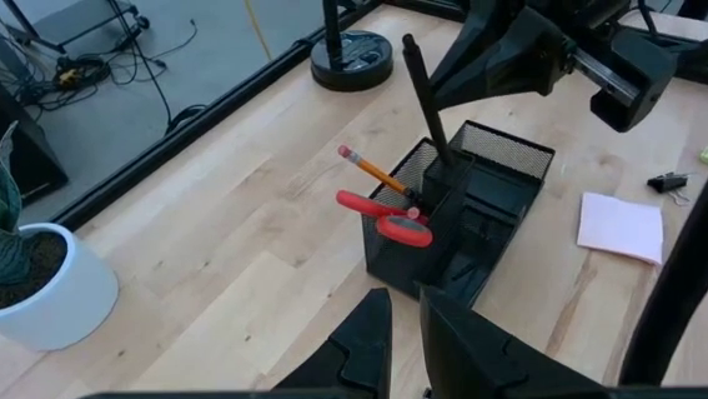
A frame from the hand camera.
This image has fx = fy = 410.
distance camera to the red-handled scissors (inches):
10.4
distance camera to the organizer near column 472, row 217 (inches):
16.2
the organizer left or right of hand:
right
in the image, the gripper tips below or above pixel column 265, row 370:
above
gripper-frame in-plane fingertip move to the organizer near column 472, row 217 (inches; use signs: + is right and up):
[4.0, -2.9]
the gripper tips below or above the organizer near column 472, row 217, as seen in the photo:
below
